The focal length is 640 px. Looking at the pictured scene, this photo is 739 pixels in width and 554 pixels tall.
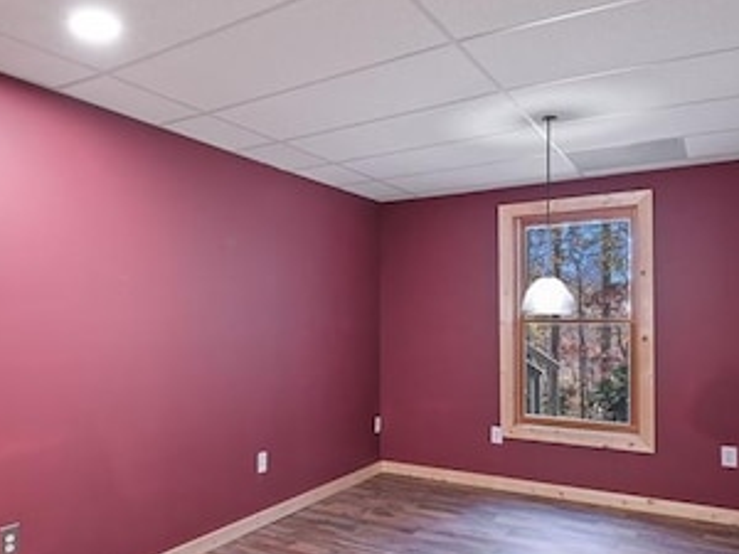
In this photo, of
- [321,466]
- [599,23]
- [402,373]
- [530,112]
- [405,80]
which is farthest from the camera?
[402,373]

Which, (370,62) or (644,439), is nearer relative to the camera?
(370,62)

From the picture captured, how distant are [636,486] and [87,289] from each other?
13.1 ft

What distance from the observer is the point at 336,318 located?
5006 mm

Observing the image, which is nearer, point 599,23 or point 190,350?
point 599,23

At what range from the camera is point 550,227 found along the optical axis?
17.0 ft

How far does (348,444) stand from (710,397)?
253cm

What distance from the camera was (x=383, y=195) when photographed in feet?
17.9

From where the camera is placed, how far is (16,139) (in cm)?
262

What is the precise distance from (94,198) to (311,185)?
202 centimetres

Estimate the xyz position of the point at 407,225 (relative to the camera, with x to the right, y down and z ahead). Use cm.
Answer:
(27, -43, 565)

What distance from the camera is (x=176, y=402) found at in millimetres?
3411

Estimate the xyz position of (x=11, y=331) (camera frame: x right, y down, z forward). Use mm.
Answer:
(-1545, 232, 2531)

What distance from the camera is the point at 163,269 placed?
3.37m

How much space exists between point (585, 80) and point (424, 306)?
2.80m

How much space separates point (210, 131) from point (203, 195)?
1.27 feet

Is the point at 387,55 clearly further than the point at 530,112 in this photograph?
No

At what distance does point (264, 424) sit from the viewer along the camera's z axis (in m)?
4.14

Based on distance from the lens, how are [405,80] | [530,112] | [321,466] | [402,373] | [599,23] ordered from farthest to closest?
[402,373] > [321,466] > [530,112] > [405,80] > [599,23]

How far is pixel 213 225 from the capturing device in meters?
3.76

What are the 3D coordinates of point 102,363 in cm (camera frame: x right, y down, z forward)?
(-133, 43, 297)

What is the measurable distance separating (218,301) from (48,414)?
1296 millimetres

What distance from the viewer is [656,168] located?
15.7ft
